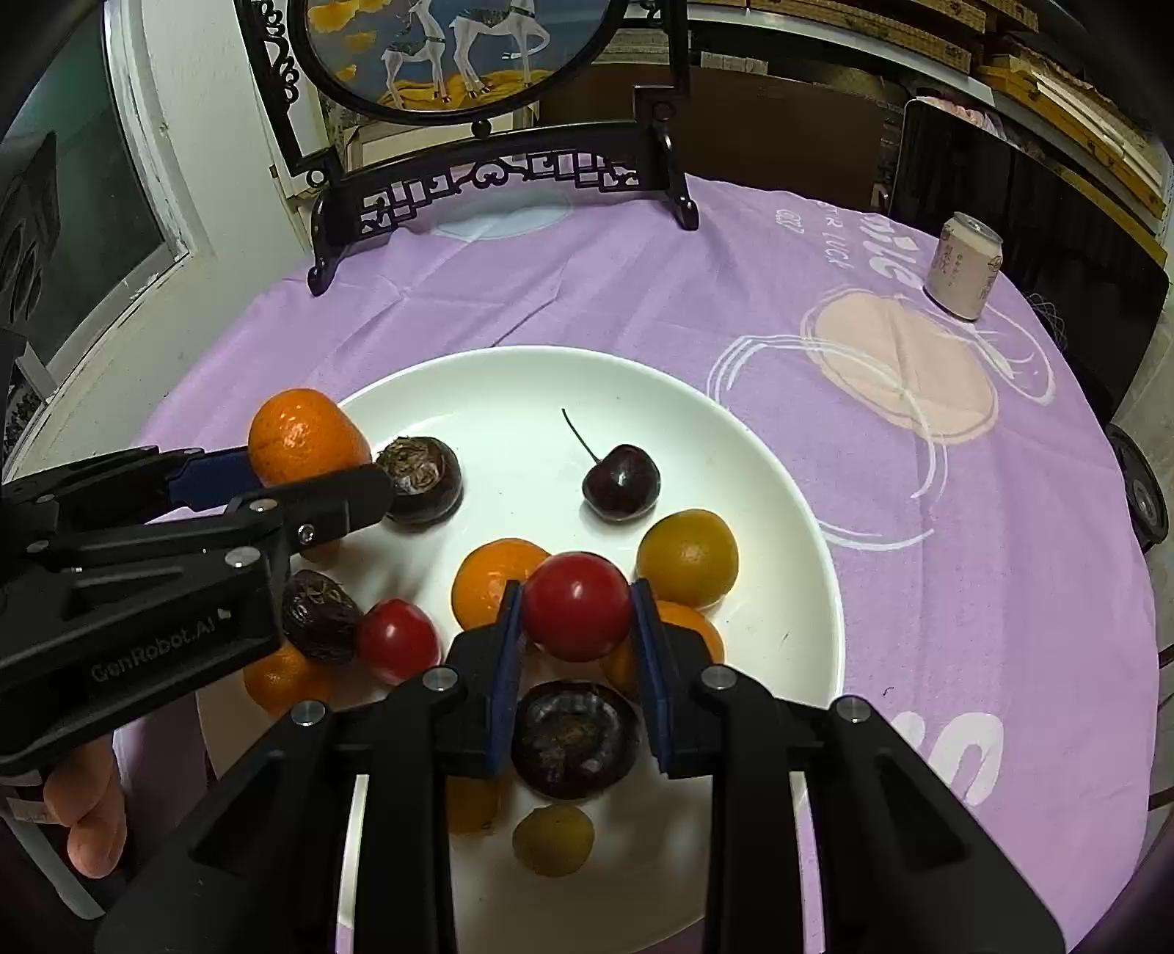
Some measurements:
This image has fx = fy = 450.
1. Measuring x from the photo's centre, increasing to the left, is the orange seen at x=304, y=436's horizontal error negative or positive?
positive
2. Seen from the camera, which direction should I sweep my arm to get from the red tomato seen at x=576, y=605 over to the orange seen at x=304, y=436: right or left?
left
